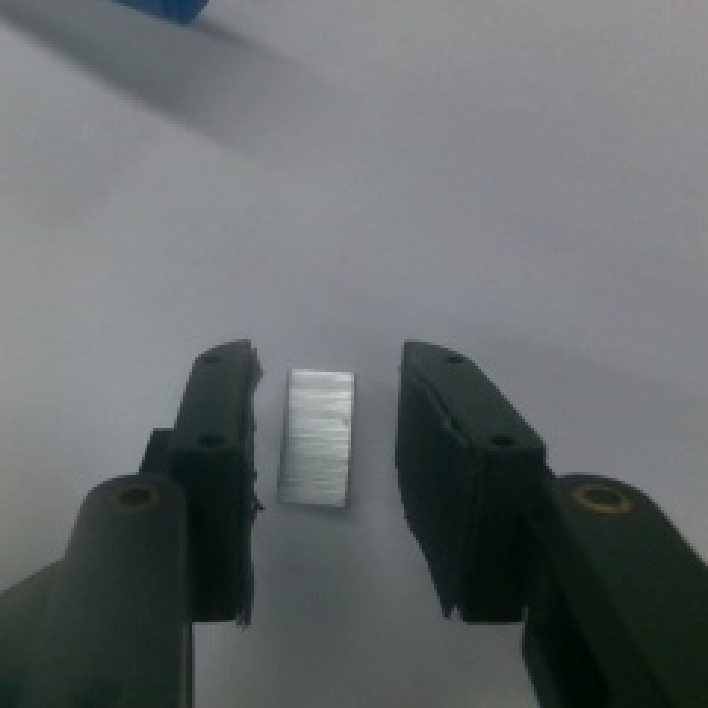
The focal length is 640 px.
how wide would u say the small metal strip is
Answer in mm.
12 mm
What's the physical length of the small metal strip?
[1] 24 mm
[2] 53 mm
1
